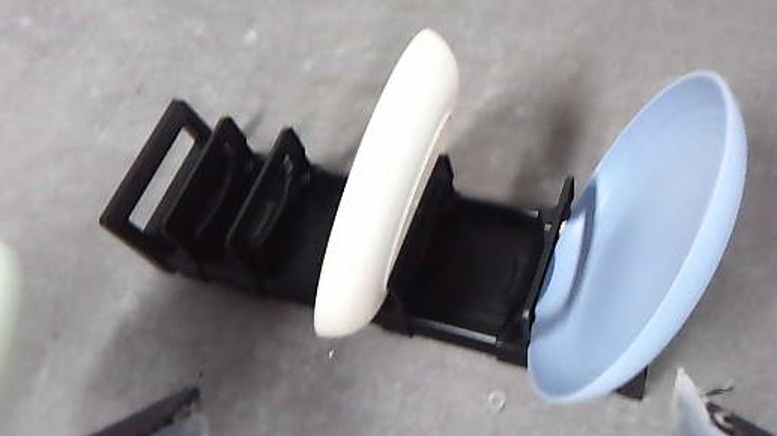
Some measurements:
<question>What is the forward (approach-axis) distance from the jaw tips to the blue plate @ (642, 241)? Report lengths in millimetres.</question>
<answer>273 mm</answer>
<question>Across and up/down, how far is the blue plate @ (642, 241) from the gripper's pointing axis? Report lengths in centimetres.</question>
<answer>11.9 cm to the right, 5.6 cm down</answer>
